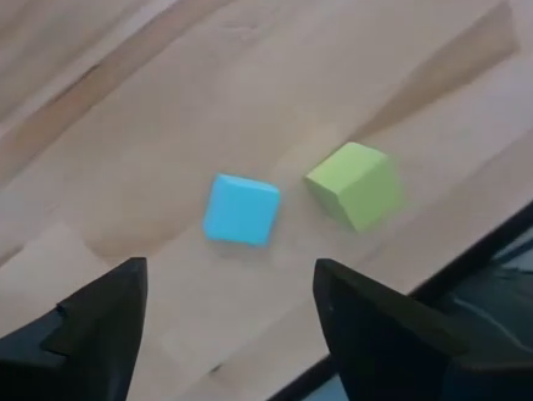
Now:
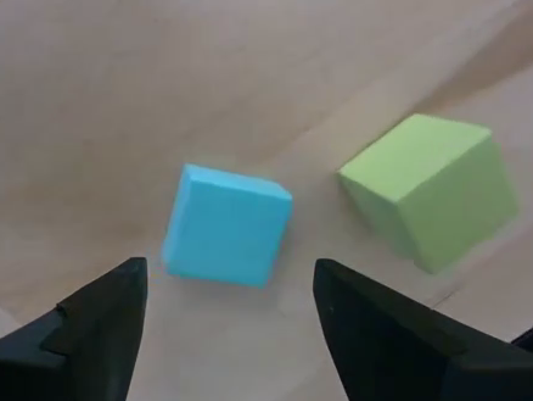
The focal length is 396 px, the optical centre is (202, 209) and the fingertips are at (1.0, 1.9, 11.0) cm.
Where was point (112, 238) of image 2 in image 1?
[176, 214]
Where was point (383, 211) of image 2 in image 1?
[331, 199]
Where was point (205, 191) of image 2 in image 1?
[229, 189]
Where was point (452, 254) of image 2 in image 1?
[370, 224]
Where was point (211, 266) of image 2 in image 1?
[235, 230]
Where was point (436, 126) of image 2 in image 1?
[358, 150]
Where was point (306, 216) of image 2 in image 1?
[288, 201]
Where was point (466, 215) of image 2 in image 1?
[373, 199]
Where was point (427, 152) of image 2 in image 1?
[353, 166]
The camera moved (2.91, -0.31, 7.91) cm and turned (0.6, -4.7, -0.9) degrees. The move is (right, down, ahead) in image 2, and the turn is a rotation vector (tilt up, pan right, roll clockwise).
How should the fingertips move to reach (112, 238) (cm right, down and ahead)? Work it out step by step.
In image 1: (176, 214)
Lens distortion: small
With the camera's turn undone = (176, 214) rotated by (-0.6, 4.7, 0.9) degrees = (208, 218)
Parallax in x = 208 − 112 = 96 px
Pixels from centre = 208 − 202 = 6 px
Depth = (focal length × move right − pixels from centre × move ahead) / parallax = (396 × 2.91 − 6 × 7.91) / 96 = (1152.36 − 47.46) / 96 = 1104.9 / 96 = 11.5 cm
Right of the camera = (x − centre x) × depth / focal length = (112 − 202) × 11.5 / 396 = -2.6 cm
Down from the camera = (y − centre y) × depth / focal length = (238 − 209) × 11.5 / 396 = 0.8 cm
Offset = (right, down, depth) − fingertips = (-2.6, 0.8, 11.5) − (1.0, 1.9, 11.0) = (-3.6, -1.1, 0.5) cm
Between the fingers? maybe
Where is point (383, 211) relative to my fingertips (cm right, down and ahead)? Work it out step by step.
In image 1: (331, 199)
Lens distortion: small, but the shift is too small to rely on once the turn is undone
Depth ≈ 10.7 cm
Right of the camera = (x − centre x) × depth / focal length = (383 − 202) × 10.7 / 396 = 4.9 cm
Down from the camera = (y − centre y) × depth / focal length = (211 − 209) × 10.7 / 396 = 0.1 cm
Offset = (right, down, depth) − fingertips = (4.9, 0.1, 10.7) − (1.0, 1.9, 11.0) = (3.9, -1.8, -0.3) cm
Between the fingers? no
